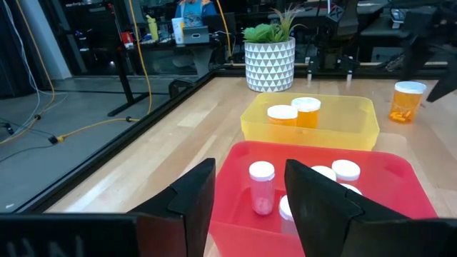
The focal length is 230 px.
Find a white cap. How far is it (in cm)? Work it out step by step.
Location: (260, 168)
Edges: (249, 171), (273, 171)
Span in pixels = 273 − 249 = 24 px
True span ≈ 2.5 cm
Distance = focal length × true span ÷ span in pixels = 230 × 2.5 ÷ 24 = 24.0 cm
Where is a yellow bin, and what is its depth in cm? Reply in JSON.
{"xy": [343, 120], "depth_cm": 39.6}
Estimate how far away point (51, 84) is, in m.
3.649
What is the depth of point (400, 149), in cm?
35.5
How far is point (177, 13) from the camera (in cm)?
213.9
